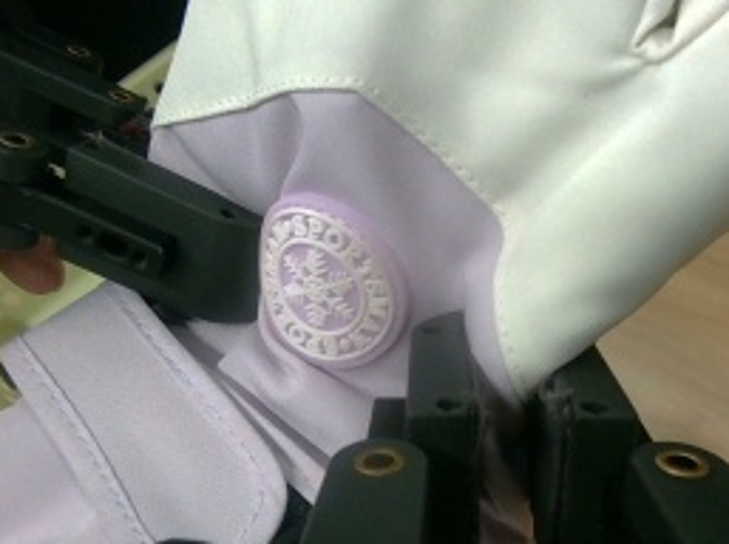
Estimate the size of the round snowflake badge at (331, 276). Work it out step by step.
Physical size: about 2.5 cm
Opposite edges: (331, 216), (331, 364)
Apparent size = 364 - 216 = 148 px
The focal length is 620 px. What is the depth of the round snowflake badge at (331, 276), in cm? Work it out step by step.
Distance = focal length * physical size / apparent size = 620 * 2.5 / 148 = 10.5 cm
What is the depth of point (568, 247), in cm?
8.1
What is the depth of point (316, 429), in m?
0.108
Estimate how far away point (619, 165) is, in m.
0.073
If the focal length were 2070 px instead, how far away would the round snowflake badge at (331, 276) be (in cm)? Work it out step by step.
Distance = focal length * physical size / apparent size = 2070 * 2.5 / 148 = 35.0 cm
